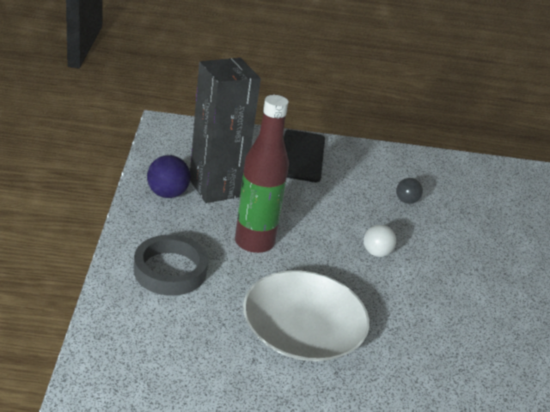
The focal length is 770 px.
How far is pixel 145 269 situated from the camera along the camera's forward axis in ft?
3.290

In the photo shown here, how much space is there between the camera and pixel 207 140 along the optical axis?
1.130 m

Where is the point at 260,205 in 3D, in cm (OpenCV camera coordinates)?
(-1.9, -0.1, 105.2)

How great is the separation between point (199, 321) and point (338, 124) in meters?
1.974

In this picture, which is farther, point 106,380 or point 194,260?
point 194,260

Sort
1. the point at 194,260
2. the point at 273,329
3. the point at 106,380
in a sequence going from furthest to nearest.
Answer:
the point at 194,260 → the point at 273,329 → the point at 106,380

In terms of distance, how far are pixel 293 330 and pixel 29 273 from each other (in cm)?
121.0

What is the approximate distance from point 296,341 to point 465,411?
0.708 ft

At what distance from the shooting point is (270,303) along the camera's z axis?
100.5cm

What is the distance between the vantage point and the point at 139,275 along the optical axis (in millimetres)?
1006

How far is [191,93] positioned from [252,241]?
1910 millimetres

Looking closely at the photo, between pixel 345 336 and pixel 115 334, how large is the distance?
0.941 feet

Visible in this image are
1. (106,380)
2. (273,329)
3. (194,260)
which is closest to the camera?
(106,380)

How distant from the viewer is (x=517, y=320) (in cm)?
106.0

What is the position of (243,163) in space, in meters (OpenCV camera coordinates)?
(-0.048, -0.065, 1.168)

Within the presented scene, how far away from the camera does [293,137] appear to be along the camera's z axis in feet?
4.477

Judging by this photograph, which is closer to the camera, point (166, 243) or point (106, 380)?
point (106, 380)

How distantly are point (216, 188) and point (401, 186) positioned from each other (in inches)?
11.75

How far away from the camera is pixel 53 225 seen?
2.161m

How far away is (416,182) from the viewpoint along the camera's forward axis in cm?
123.5

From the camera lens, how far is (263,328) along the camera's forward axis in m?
0.967

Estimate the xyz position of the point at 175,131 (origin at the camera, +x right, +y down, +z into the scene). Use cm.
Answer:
(-17.5, -13.1, 134.3)
